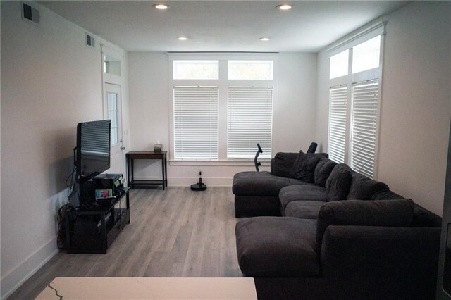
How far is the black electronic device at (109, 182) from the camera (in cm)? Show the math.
Opposite edges: (92, 181), (123, 180)
Real size ~ 37.9 cm
Size in pixels = sqrt((123 - 92)**2 + (181 - 180)**2) = 31 px
Focal length ~ 340 px
Distance = focal length * real size / size in pixels = 340 * 37.9 / 31 = 415.7 cm
